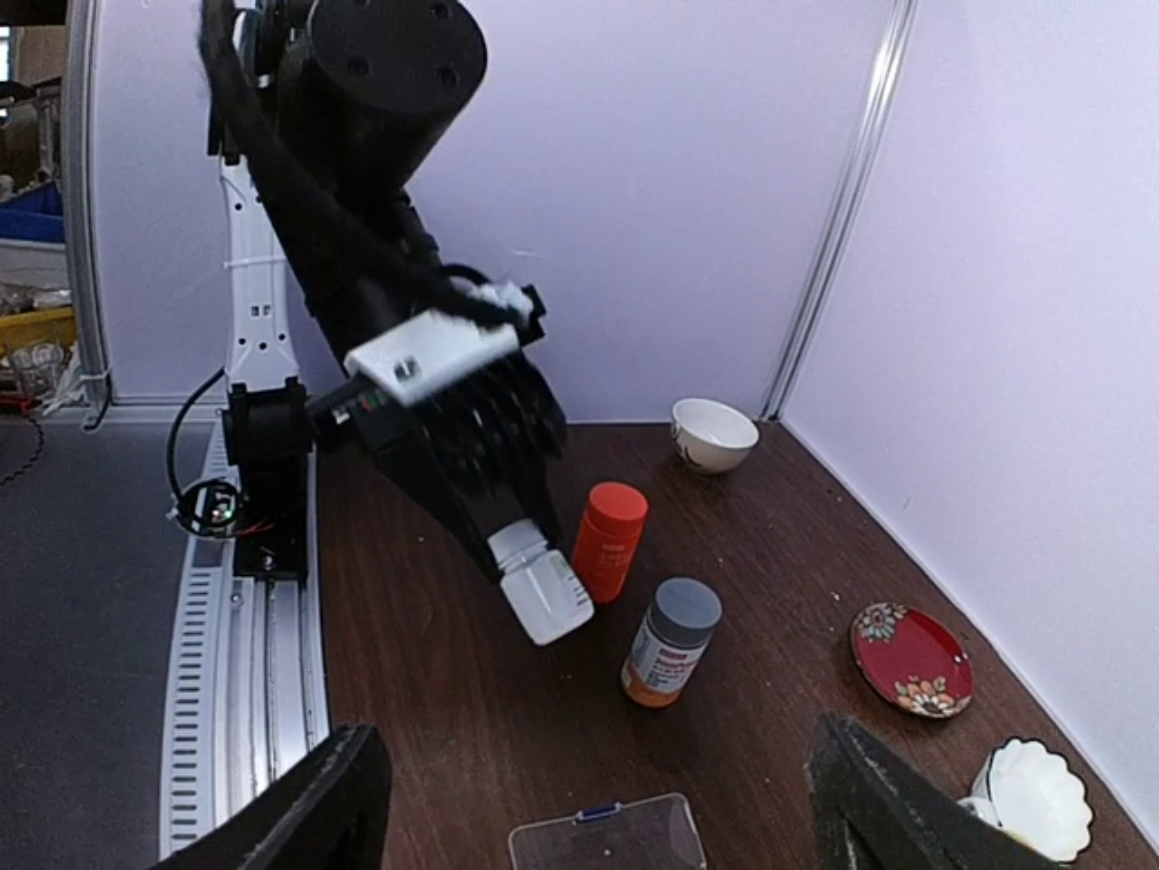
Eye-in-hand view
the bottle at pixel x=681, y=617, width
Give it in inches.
2.0 inches
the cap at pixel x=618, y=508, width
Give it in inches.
1.9 inches
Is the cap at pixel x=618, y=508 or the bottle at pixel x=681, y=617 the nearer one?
the bottle
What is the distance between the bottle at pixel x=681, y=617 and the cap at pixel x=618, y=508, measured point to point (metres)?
0.123 metres
